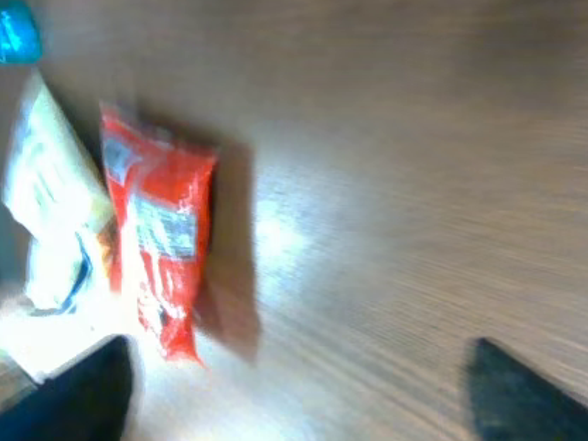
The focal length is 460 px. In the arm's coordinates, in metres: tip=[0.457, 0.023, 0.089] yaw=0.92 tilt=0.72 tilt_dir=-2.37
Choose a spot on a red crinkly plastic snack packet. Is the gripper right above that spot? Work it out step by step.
Red crinkly plastic snack packet: pixel (156, 243)
Going straight down, the gripper lands at: (479, 222)
Offset right in the image ≈ -0.164 m
Offset up in the image ≈ -0.048 m
Image right, in the arm's axes = (cos(yaw), sin(yaw)) = (cos(0.92), sin(0.92)) = (0.606, 0.796)
Image up, in the arm's axes = (-sin(yaw), cos(yaw)) = (-0.796, 0.606)
Move = offset right × image right + offset up × image up = -0.164 × (0.606, 0.796) + (-0.048) × (-0.796, 0.606) = (-0.061, -0.160) m
Target = tip + move = (0.457, 0.023) + (-0.061, -0.160) = (0.396, -0.137) m
Distance to move = √((-0.061)² + (-0.160)²) = 0.171 m
Lined up (within 0.02 m)? 0.171 ≥ 0.02, so no
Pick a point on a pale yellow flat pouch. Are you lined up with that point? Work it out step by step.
Pale yellow flat pouch: pixel (47, 208)
Going straight down, the gripper lands at: (479, 222)
Offset right in the image ≈ -0.327 m
Offset up in the image ≈ -0.069 m (as if seen from straight overhead; perspective puts the point's pixel above the landing spot)
Image right, in the arm's axes = (cos(yaw), sin(yaw)) = (cos(0.92), sin(0.92)) = (0.606, 0.796)
Image up, in the arm's axes = (-sin(yaw), cos(yaw)) = (-0.796, 0.606)
Move = offset right × image right + offset up × image up = -0.327 × (0.606, 0.796) + (-0.069) × (-0.796, 0.606) = (-0.143, -0.302) m
Target = tip + move = (0.457, 0.023) + (-0.143, -0.302) = (0.314, -0.279) m
Distance to move = √((-0.143)² + (-0.302)²) = 0.334 m
Lined up (within 0.02 m)? 0.334 ≥ 0.02, so no
